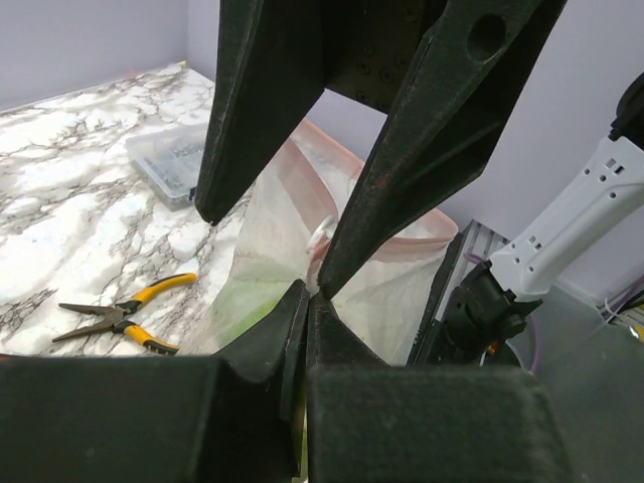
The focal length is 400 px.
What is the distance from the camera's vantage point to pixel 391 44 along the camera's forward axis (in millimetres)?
134

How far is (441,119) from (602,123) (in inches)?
26.73

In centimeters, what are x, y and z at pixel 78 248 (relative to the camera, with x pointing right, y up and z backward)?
(-31.0, -0.2, -49.2)

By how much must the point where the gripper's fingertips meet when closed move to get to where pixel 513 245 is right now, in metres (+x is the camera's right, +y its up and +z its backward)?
(0.228, 0.020, -0.310)

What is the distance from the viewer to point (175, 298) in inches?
19.18

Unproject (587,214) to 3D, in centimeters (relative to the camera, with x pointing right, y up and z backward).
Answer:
(26.1, 3.1, -38.7)

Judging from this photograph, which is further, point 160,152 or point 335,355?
point 160,152

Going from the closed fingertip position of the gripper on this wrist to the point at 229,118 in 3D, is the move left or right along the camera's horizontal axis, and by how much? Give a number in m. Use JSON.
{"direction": "left", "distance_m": 0.023}

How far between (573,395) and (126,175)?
0.750 metres

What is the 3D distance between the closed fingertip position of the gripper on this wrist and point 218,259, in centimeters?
42.4

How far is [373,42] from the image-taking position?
5.41 inches

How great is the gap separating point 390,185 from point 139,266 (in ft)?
1.556

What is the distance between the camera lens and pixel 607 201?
1.222 feet

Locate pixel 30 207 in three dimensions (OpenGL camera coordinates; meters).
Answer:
(-0.385, 0.051, -0.511)

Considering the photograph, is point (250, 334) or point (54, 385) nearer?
point (54, 385)

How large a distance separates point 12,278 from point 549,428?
553 millimetres

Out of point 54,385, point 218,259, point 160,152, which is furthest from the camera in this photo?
point 160,152

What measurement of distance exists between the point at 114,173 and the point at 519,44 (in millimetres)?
621

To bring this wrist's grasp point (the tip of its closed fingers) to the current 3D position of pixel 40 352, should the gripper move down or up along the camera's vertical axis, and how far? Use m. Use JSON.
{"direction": "down", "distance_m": 0.090}

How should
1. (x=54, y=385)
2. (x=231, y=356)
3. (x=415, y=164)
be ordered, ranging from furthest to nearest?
1. (x=415, y=164)
2. (x=231, y=356)
3. (x=54, y=385)

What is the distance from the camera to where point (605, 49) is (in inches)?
22.19

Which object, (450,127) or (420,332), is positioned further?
(420,332)

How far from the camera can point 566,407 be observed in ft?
1.836

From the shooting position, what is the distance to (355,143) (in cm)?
82.7

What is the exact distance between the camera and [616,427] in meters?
0.563

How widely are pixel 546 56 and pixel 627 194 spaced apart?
1.145 ft

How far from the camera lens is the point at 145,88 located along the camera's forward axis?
0.780 meters
